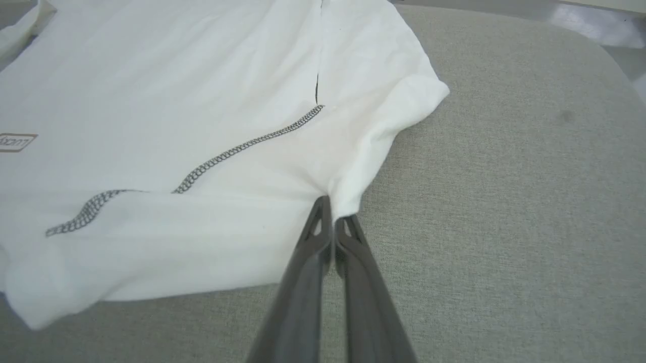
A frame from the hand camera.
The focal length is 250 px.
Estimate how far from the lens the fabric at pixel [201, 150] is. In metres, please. 0.191
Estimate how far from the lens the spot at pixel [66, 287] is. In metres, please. 0.145
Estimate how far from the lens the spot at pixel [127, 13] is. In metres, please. 0.287
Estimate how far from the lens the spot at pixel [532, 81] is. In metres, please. 0.254
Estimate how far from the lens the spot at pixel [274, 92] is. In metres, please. 0.214
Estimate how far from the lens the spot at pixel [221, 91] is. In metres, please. 0.221
